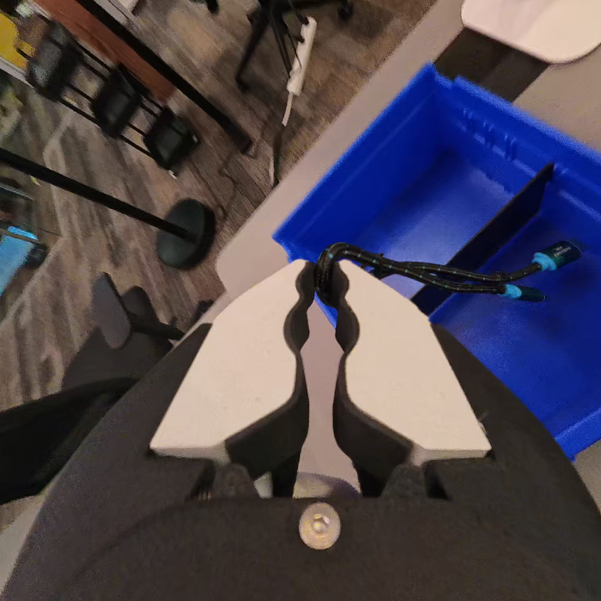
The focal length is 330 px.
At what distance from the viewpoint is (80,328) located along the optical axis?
230.8 cm

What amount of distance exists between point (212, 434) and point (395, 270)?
129mm

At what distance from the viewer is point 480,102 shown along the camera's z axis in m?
0.25

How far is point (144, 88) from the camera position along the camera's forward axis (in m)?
1.74

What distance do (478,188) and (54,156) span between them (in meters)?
4.04

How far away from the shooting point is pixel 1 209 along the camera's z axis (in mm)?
3271

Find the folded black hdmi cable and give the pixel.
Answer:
(433,275)

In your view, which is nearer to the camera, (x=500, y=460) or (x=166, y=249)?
(x=500, y=460)

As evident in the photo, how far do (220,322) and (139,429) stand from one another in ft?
0.11

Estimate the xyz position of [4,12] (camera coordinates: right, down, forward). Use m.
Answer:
(-3.483, -3.441, 4.156)

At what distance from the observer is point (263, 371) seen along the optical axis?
8.0 cm

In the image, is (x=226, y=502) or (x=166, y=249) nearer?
(x=226, y=502)

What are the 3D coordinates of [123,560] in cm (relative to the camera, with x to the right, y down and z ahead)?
(-2.4, 3.5, 4.8)

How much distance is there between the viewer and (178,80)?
1.56 metres

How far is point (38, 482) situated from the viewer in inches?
38.76

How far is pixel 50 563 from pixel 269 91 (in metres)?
2.01

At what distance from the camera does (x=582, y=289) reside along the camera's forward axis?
0.874ft
